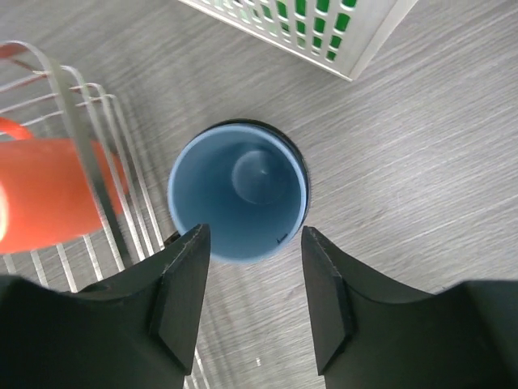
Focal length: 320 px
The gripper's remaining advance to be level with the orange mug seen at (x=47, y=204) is 4 centimetres.
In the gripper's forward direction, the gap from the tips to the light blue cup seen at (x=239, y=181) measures 11 centimetres.
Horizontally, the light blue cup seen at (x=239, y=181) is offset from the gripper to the left.
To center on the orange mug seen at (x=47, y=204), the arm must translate left.
